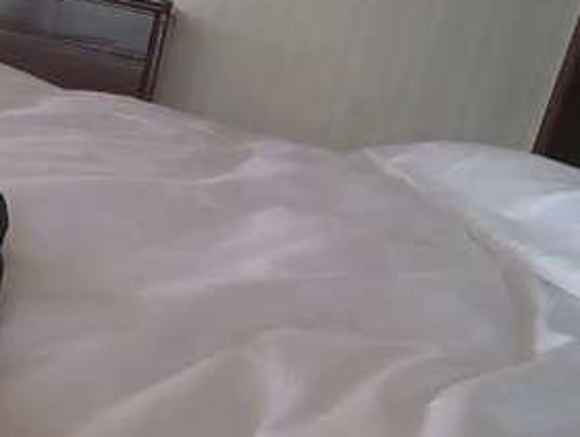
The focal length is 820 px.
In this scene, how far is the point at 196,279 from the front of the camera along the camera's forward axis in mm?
445

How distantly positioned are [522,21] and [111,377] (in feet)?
11.495

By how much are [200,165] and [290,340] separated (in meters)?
0.480

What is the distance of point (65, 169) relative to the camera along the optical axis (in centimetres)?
59.4

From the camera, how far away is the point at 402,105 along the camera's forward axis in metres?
3.575

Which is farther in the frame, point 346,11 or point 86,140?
point 346,11

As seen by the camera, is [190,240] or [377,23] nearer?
[190,240]

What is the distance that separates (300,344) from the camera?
360 mm

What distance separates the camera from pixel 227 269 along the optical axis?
18.95 inches

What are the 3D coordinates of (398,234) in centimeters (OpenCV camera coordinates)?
(8.6, 1.4, 69.4)

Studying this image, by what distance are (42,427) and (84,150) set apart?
51.3 cm

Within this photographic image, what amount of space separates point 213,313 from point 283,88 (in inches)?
125.26

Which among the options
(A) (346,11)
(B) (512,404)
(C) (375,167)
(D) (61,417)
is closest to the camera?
(D) (61,417)

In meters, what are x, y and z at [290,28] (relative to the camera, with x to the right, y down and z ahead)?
(-0.012, -0.775, 3.471)

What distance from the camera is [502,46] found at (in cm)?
356.9

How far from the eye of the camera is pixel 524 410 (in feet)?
1.066

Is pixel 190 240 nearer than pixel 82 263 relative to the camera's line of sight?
No

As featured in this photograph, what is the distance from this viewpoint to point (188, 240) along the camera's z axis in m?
0.537

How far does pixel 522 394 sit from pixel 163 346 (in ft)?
0.478

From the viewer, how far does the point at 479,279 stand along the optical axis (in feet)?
2.025

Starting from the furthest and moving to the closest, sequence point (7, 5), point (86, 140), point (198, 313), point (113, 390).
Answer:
point (7, 5), point (86, 140), point (198, 313), point (113, 390)

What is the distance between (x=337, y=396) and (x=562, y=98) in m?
3.405

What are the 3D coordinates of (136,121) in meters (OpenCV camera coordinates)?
(-0.199, -0.125, 1.050)
